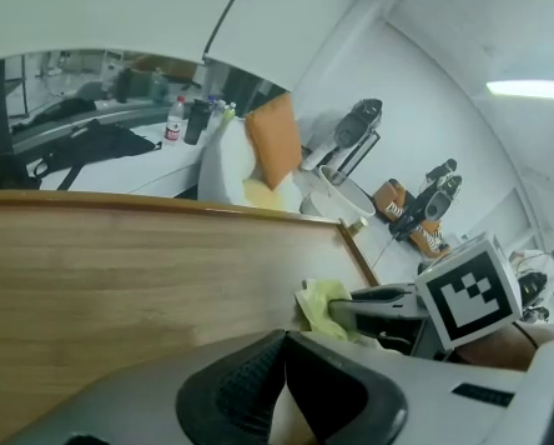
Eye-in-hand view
the spot at <351, 230> camera distance (cm): 37
the spot at <351, 230> / the spot at <402, 306> distance (cm): 23
distant one of the spot at <179, 325>, the spot at <407, 243>: spot at <407, 243>
